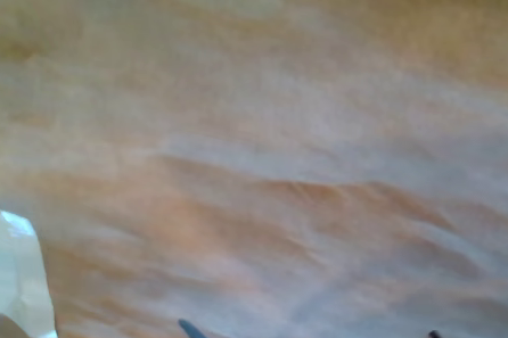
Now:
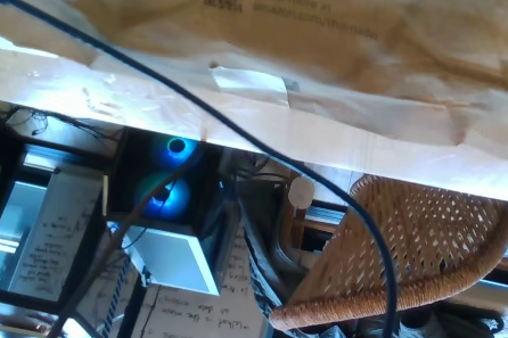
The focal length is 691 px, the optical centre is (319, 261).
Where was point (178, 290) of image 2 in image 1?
out of view
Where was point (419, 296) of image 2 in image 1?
out of view
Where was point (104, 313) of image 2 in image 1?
out of view
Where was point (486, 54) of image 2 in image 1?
out of view
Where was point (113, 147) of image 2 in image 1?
out of view
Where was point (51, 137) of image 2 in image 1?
out of view
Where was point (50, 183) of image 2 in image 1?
out of view
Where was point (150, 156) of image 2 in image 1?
out of view
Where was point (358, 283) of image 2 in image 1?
out of view
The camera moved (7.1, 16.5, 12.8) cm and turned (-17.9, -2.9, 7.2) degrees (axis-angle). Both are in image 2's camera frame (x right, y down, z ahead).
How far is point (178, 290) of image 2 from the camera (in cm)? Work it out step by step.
Match in image 1: out of view, so can't triangulate
Depth ≈ 248.6 cm
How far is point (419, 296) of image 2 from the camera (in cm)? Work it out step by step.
Match in image 1: out of view, so can't triangulate
Depth ≈ 120.4 cm
